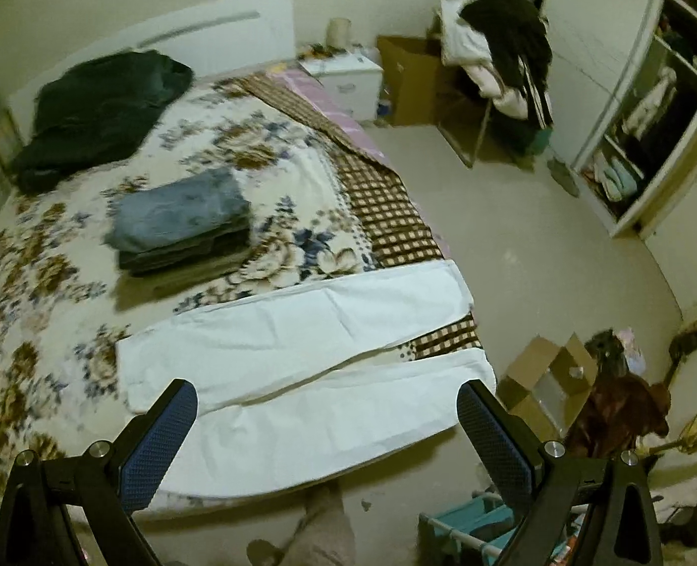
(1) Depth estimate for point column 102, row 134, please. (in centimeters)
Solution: Somewhere near 83.2 cm.
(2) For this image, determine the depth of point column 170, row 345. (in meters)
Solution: 0.576 m, roughly.
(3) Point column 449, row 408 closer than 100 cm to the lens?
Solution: yes
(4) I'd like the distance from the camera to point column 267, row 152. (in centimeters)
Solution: Its depth is about 90.2 cm.
